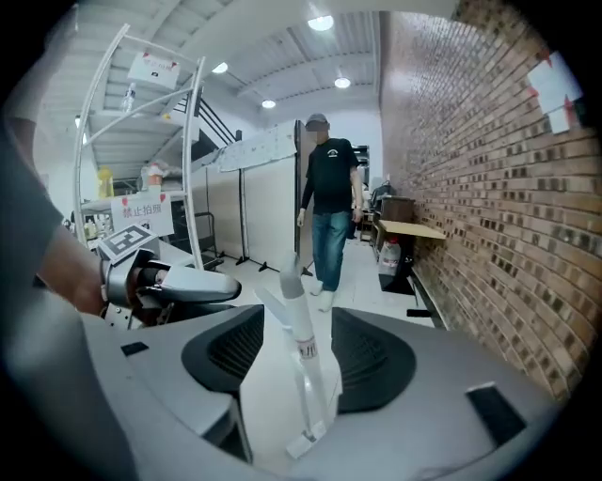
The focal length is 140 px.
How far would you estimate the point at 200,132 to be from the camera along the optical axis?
2.69m

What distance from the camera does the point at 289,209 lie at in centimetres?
155.0

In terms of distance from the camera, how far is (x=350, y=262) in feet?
7.18

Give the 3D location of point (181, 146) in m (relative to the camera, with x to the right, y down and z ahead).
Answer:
(-3.245, -2.607, 2.876)

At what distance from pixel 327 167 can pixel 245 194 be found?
1.25 m

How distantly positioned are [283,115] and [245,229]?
6445mm

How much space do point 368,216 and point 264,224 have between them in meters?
2.75

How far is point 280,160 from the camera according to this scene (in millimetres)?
1453

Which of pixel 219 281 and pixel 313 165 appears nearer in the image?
pixel 219 281

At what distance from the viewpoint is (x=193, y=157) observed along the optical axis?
291.3 centimetres

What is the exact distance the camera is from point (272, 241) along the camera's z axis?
180.5cm

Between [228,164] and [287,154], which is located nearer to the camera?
[287,154]

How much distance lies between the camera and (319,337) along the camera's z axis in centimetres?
91.1

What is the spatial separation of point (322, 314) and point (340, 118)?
23.164 ft

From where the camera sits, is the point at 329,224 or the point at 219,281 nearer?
the point at 219,281

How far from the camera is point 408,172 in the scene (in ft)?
6.55

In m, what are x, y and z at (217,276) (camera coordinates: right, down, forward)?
(-0.099, 0.048, 0.161)
